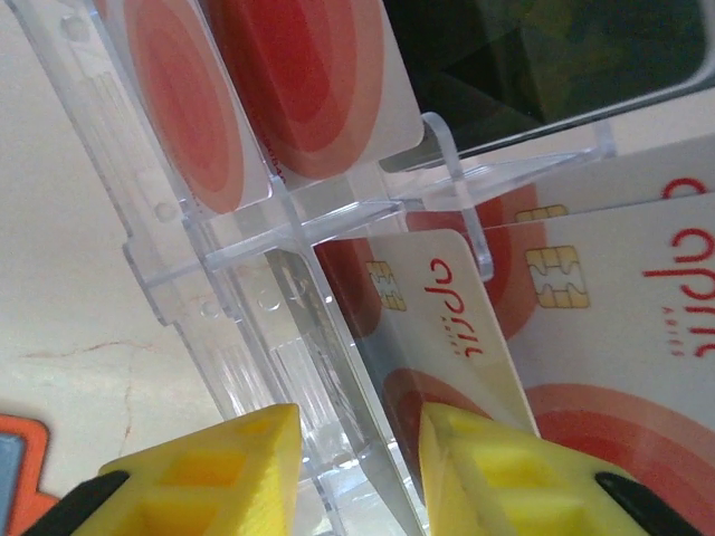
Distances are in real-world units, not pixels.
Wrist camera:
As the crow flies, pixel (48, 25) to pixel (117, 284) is 0.084 m.
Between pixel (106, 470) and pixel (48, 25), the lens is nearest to pixel (106, 470).
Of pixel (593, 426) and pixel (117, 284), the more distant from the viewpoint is pixel (117, 284).
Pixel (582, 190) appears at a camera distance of 0.065 m.
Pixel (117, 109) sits 0.141 m from the camera.
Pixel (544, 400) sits 0.084 m from the camera.
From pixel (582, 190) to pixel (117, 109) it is 0.141 m.
